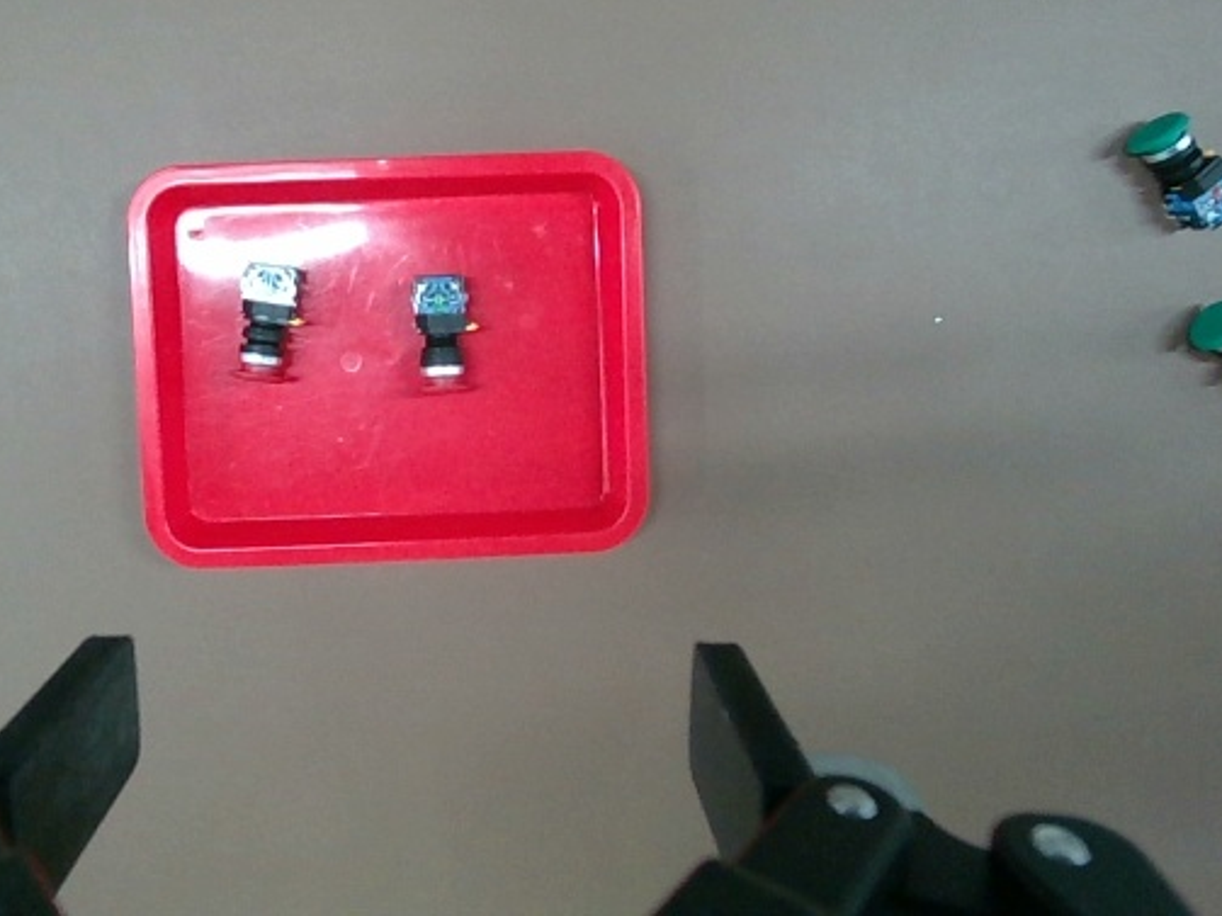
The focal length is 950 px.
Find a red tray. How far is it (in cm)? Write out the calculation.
Position in the image: (564, 455)
Edges: (136, 369), (645, 349)
Apparent span = √((645 − 136)² + (369 − 349)²) = 509 px
Real span ≈ 33.5 cm
Depth = focal length × real span / apparent span = 950 × 33.5 / 509 = 62.5 cm
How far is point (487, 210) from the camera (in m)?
0.641
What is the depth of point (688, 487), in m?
0.658
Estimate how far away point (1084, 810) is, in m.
0.680
